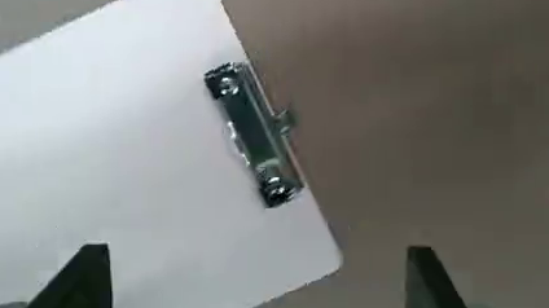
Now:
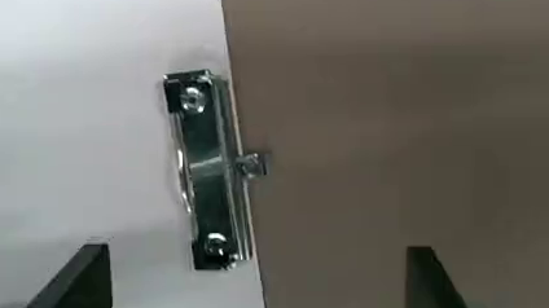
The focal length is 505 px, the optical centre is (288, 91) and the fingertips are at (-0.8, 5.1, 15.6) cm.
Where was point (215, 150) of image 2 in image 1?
[254, 117]
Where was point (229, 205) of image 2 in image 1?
[276, 154]
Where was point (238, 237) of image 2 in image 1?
[291, 176]
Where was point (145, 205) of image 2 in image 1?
[215, 168]
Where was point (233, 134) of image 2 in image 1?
[263, 102]
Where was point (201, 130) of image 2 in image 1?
[240, 105]
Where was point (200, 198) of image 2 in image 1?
[254, 155]
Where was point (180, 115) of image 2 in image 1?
[222, 100]
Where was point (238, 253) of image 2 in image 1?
[294, 187]
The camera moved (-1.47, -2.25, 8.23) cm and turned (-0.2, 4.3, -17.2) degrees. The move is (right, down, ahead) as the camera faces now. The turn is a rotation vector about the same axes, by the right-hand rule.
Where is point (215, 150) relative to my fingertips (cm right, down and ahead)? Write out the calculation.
In image 1: (254, 117)
Lens distortion: small
Corrected for the turn = (254, 117) rotated by (0.2, -4.3, 17.2) degrees = (210, 98)
Disparity in y = 98 − 150 = -52 px
Pixels from centre = 98 − 91 = 7 px
Depth = (focal length × move down − pixels from centre × move ahead) ÷ disparity = (505 × (-2.25) − 7 × 8.23) ÷ (-52) = (-1136.25 − 57.61) ÷ (-52) = -1193.86 ÷ (-52) = 23.0 cm
Right of the camera = (x − centre x) × depth ÷ focal length = (215 − 288) × 23.0 ÷ 505 = -3.3 cm
Down from the camera = (y − centre y) × depth ÷ focal length = (150 − 91) × 23.0 ÷ 505 = 2.7 cm
From the fingertips = (right, down, depth) − fingertips = (-3.3, 2.7, 23.0) − (-0.8, 5.1, 15.6) = (-2.5, -2.4, 7.4) cm
Is that point where the fingertips would close? no
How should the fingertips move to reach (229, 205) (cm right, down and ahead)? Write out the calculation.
In image 1: (276, 154)
Lens distortion: small
Corrected for the turn = (276, 154) rotated by (0.2, -4.3, 17.2) degrees = (221, 141)
Disparity in y = 141 − 205 = -64 px
Pixels from centre = 141 − 91 = 50 px
Depth = (focal length × move down − pixels from centre × move ahead) ÷ disparity = (505 × (-2.25) − 50 × 8.23) ÷ (-64) = (-1136.25 − 411.5) ÷ (-64) = -1547.75 ÷ (-64) = 24.2 cm
Right of the camera = (x − centre x) × depth ÷ focal length = (229 − 288) × 24.2 ÷ 505 = -2.8 cm
Down from the camera = (y − centre y) × depth ÷ focal length = (205 − 91) × 24.2 ÷ 505 = 5.5 cm
From the fingertips = (right, down, depth) − fingertips = (-2.8, 5.5, 24.2) − (-0.8, 5.1, 15.6) = (-2.0, 0.4, 8.6) cm
Is that point where the fingertips would close? no
